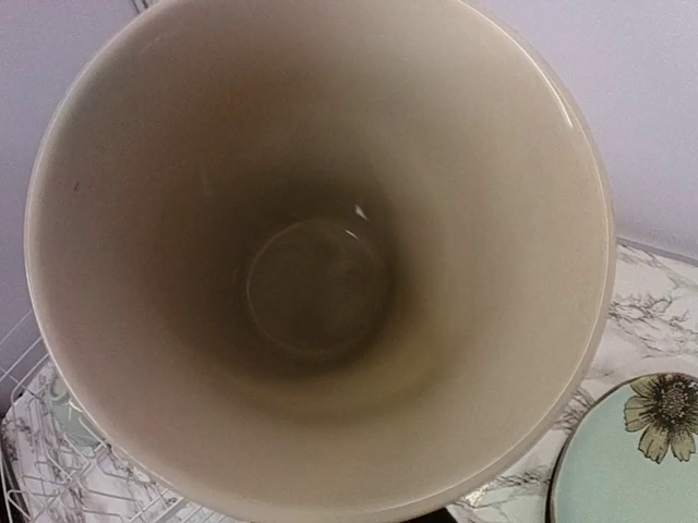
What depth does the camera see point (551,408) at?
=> The distance from the camera to point (551,408) is 5.4 cm.
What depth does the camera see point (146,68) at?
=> The distance from the camera to point (146,68) is 6.7 cm.
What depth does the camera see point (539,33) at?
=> The distance from the camera to point (539,33) is 29.4 cm.
